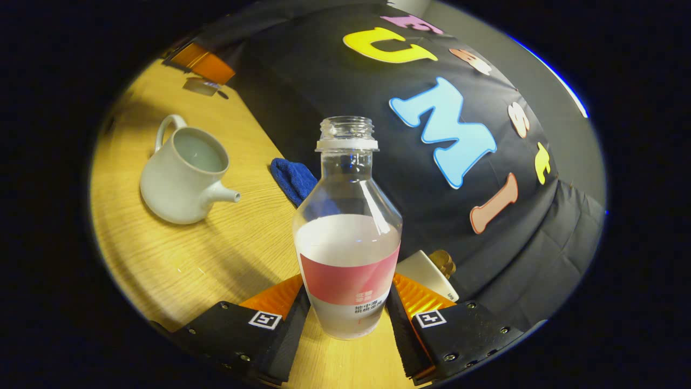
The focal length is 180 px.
From the camera's viewpoint, is the spot at (213, 247) closer in than the spot at (390, 81)? Answer yes or no. -> Yes.
Depth to the spot at (225, 95), please. Give it in mm. Digits only. -> 367
Camera distance of the spot at (290, 114) in mm? Digits only. -> 437
the depth at the spot at (380, 128) in mm? Digits only. -> 429
